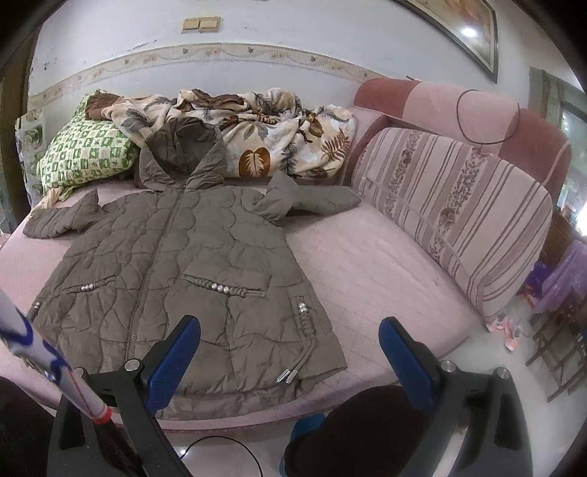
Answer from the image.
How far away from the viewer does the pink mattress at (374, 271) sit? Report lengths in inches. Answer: 18.5 in
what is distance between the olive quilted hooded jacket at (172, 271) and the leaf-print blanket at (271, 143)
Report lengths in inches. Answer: 23.4 in
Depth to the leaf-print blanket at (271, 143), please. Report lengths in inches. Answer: 29.1 in
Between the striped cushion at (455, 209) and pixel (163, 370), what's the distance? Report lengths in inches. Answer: 24.3 in
